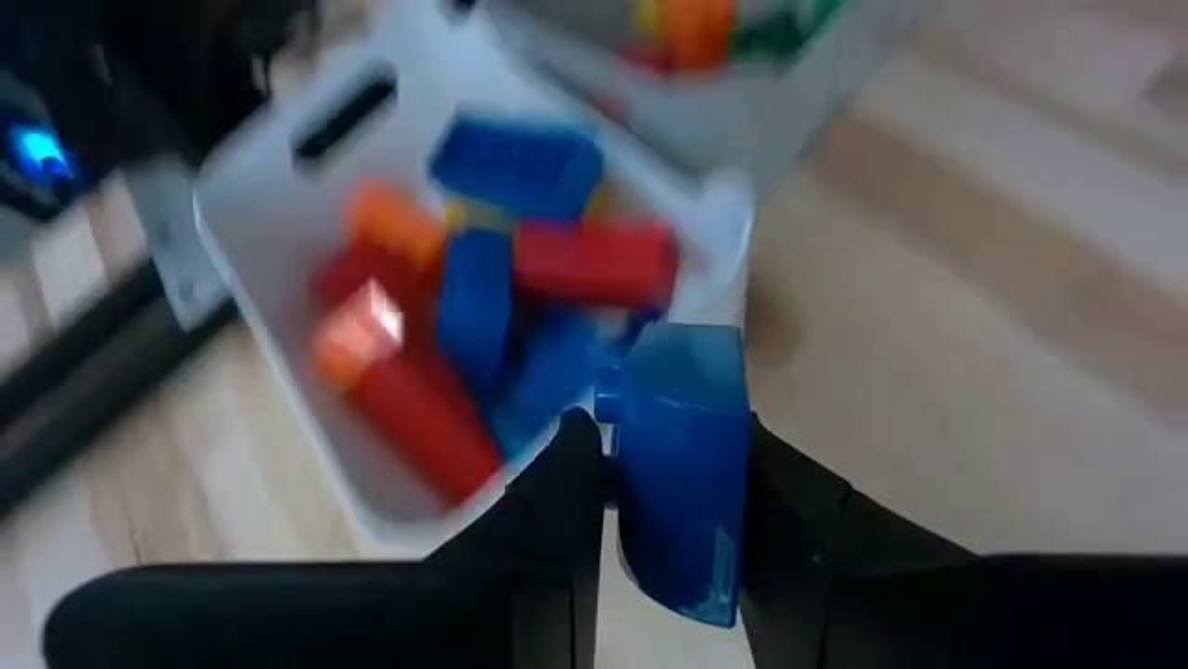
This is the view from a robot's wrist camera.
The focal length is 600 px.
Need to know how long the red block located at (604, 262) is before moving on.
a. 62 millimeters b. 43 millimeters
a.
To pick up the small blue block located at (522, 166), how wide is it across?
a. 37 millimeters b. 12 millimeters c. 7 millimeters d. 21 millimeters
a.
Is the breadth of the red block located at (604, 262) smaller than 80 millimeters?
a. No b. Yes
b.
